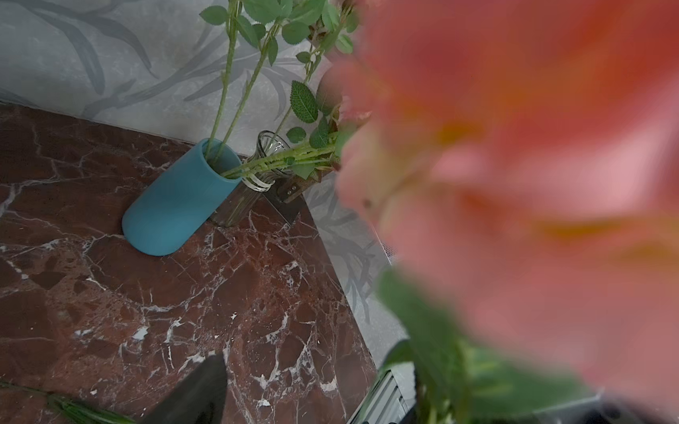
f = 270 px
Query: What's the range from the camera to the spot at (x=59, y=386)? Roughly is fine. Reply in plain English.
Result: I'd say 31cm.
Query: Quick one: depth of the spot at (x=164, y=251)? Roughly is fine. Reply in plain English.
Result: 46cm.
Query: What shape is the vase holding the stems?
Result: Roughly cylindrical, with rounded edges
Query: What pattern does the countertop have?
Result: It has a marbled pattern with pale veins running across dark reddish brown.
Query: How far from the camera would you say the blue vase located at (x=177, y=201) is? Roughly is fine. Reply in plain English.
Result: It's roughly 39cm from the lens.
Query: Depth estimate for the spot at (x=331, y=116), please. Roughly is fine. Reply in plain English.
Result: Depth: 25cm.
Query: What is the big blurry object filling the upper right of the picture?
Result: It is a pink and orange flower very close to the camera.
